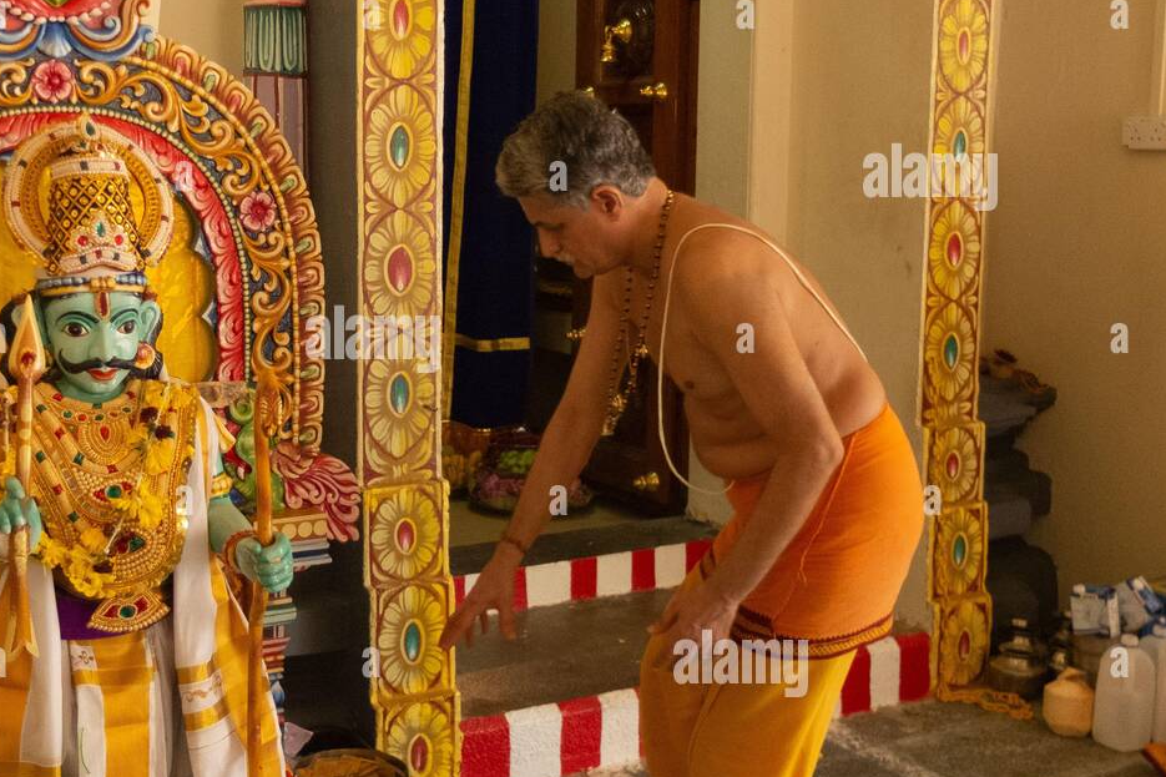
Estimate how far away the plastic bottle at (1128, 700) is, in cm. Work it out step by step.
Edges: (1129, 635), (1121, 752)
Actual size: about 34.1 cm
Apparent size = sqrt((1129 - 1121)^2 + (752 - 635)^2) = 117 px
Focal length: about 1480 px
Depth = focal length * actual size / apparent size = 1480 * 34.1 / 117 = 431.4 cm
